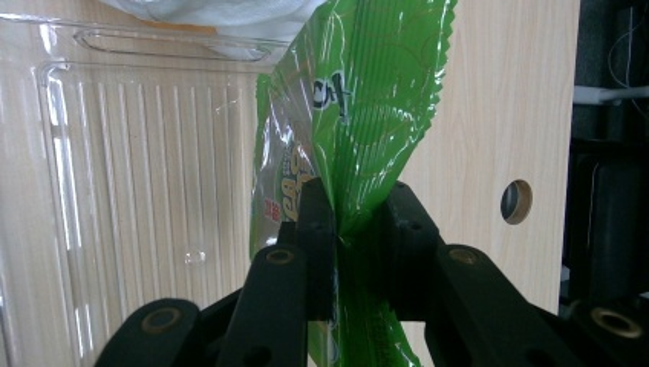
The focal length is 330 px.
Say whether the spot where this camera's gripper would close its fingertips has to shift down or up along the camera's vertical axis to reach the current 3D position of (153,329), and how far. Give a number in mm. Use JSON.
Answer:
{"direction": "down", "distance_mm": 17}

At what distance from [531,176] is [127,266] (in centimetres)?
38.6

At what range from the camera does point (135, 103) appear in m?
0.207

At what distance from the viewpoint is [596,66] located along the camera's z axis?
4.249 ft

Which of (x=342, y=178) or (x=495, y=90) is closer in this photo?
(x=342, y=178)

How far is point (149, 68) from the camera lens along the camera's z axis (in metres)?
0.207

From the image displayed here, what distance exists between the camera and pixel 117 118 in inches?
8.04

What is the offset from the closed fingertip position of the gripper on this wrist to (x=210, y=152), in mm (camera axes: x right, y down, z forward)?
(-87, -28, 115)

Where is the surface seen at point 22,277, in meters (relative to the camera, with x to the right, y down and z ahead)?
(-0.179, 0.056, 0.196)

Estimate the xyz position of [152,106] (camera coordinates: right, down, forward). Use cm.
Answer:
(-10.9, -4.9, 21.0)

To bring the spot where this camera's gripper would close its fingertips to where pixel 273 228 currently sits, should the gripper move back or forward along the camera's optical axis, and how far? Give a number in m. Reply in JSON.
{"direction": "forward", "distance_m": 0.047}

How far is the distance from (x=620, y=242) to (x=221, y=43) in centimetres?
102.3

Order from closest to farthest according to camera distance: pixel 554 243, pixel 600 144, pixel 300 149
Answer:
1. pixel 300 149
2. pixel 554 243
3. pixel 600 144

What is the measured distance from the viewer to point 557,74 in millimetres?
353

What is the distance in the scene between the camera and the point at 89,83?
7.73 inches

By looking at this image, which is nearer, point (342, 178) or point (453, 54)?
point (342, 178)

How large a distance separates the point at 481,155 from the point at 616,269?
0.801 m

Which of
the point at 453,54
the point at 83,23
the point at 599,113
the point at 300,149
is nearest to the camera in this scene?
the point at 300,149

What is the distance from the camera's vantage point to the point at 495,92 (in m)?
0.321

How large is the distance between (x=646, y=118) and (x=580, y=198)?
1.000 m

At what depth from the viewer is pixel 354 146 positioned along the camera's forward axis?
8.3cm

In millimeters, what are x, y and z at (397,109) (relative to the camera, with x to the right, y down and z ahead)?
(18, -18, 80)

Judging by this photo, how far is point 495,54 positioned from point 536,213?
7.14 inches

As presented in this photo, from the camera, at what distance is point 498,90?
0.323 meters

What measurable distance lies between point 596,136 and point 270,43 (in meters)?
1.625

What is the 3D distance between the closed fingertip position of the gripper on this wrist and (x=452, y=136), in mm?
230

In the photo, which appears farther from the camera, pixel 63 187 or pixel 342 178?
pixel 63 187
